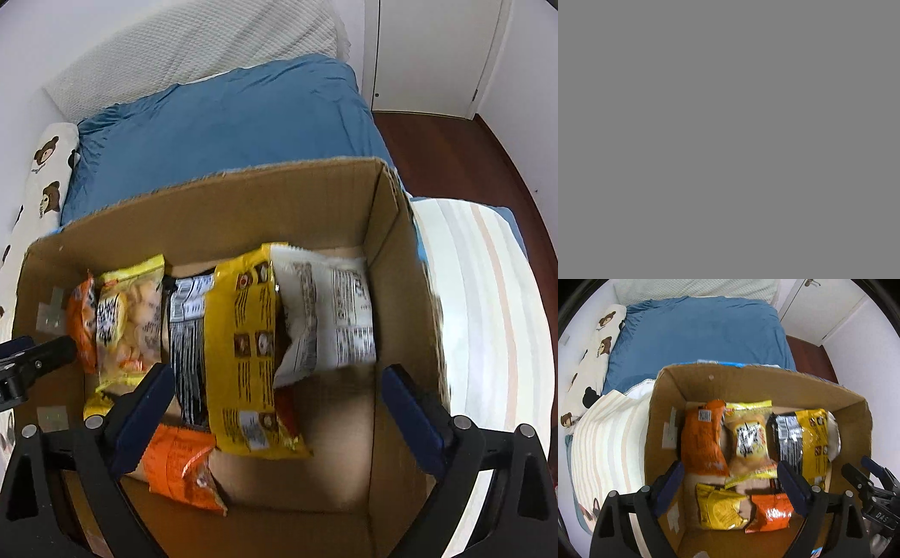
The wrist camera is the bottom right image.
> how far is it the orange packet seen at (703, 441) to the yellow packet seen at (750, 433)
0.061 m
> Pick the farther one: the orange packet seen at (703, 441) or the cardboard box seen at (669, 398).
The orange packet
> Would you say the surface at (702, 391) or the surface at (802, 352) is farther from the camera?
The surface at (802, 352)
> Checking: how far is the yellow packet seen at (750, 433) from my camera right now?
0.168 m
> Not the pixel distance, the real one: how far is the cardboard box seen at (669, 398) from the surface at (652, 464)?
0.076 m
